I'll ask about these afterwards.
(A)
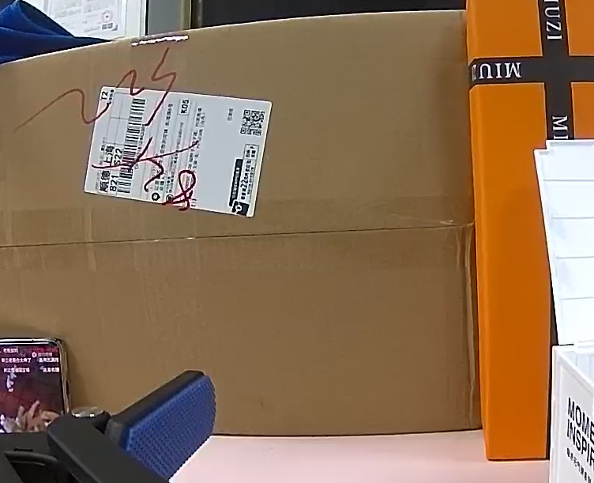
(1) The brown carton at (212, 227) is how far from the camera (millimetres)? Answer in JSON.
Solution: {"estimate_mm": 390}
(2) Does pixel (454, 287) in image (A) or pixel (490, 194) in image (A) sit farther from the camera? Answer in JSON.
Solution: {"estimate": "pixel (454, 287) in image (A)"}
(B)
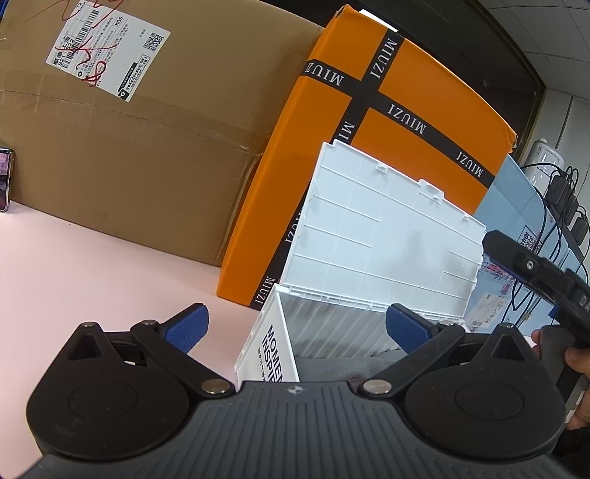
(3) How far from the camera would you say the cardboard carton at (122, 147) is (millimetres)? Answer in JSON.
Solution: {"estimate_mm": 219}
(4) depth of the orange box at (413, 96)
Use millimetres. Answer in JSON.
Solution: {"estimate_mm": 181}
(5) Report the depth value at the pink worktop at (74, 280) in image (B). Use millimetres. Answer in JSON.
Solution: {"estimate_mm": 193}
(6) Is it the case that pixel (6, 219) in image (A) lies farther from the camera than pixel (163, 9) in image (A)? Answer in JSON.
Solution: {"estimate": false}
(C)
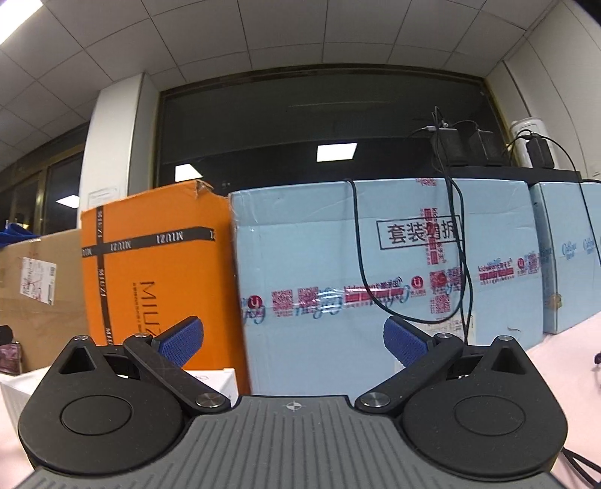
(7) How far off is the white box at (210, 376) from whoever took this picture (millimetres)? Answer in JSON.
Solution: {"estimate_mm": 226}
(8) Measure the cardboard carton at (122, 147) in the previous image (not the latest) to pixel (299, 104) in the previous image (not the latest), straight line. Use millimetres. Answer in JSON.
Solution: {"estimate_mm": 175}
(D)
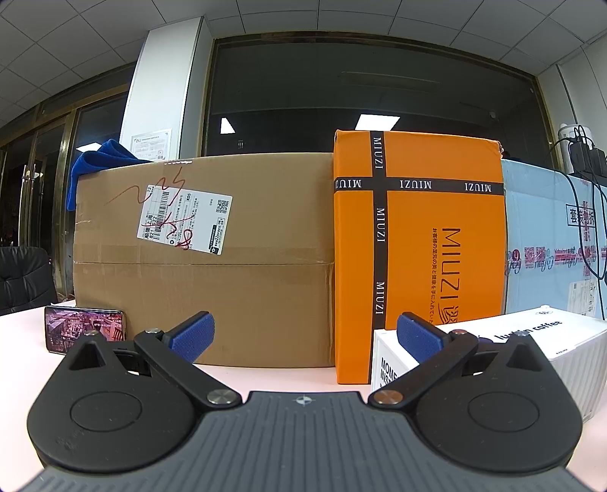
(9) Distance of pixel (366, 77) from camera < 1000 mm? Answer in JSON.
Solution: {"estimate": false}
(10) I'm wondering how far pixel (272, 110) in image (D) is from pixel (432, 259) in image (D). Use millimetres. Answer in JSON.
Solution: {"estimate_mm": 3382}
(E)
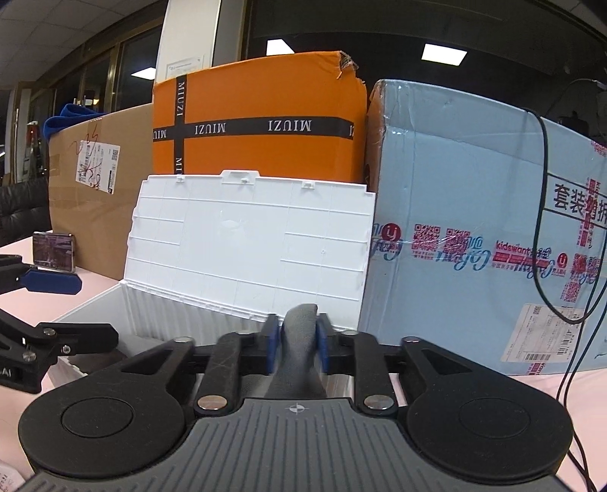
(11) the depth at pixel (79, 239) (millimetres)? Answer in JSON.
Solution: {"estimate_mm": 430}
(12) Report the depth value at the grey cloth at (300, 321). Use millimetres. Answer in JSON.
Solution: {"estimate_mm": 130}
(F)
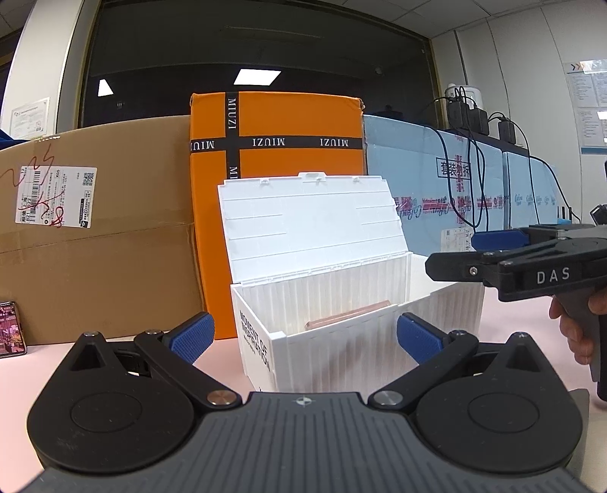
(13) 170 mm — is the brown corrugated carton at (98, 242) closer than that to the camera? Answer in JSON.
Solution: {"estimate": false}
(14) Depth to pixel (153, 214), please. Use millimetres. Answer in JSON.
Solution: {"estimate_mm": 312}
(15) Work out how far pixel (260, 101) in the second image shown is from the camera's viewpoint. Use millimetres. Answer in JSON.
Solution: {"estimate_mm": 223}
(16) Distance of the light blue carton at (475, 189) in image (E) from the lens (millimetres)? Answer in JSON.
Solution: {"estimate_mm": 204}
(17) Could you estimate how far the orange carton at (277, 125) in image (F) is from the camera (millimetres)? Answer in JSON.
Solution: {"estimate_mm": 295}
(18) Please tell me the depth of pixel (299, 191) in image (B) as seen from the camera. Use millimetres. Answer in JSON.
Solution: {"estimate_mm": 219}
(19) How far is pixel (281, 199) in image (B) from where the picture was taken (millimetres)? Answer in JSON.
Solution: {"estimate_mm": 222}
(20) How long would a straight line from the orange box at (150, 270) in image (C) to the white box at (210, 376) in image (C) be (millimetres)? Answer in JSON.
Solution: {"estimate_mm": 144}
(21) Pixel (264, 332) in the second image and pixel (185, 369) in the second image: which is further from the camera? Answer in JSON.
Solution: {"estimate": "pixel (264, 332) in the second image"}
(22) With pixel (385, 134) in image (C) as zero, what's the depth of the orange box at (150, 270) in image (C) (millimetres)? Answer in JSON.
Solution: {"estimate_mm": -2953}
